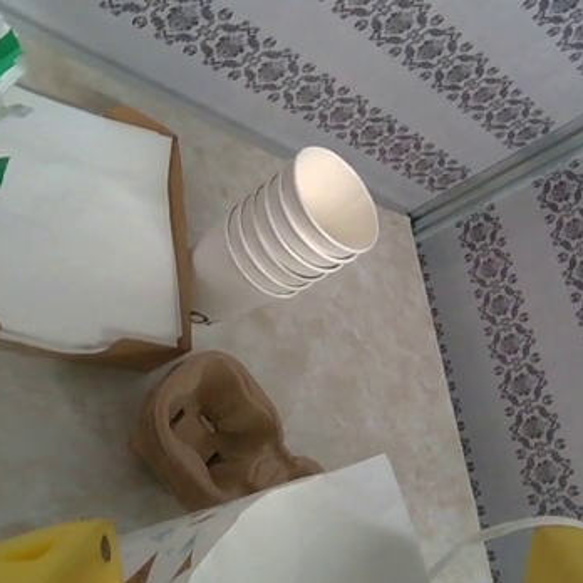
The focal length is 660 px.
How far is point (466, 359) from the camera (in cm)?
96.4
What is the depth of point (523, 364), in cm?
90.3
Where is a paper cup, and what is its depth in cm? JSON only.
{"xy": [327, 203], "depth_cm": 51.1}
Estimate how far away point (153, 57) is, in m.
0.672
